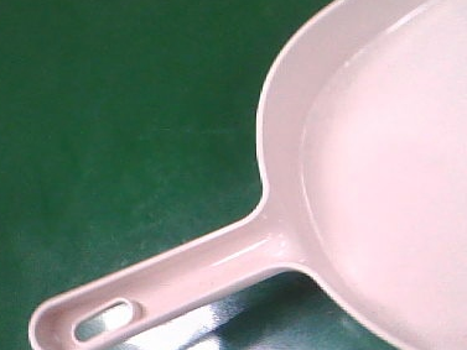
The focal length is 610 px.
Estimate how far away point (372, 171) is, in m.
0.33
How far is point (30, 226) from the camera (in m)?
0.41
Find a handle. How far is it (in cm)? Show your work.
Position in the image: (219, 264)
Endpoints: (31, 345), (280, 234)
Size in the image = √((280 - 31)² + (345 - 234)²) = 273 px
True size ≈ 12.1 cm
Depth = focal length · true size / size in the image = 610 · 12.1 / 273 = 27.0 cm
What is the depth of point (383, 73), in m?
0.34
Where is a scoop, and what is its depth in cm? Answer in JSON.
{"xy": [418, 124], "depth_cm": 32.8}
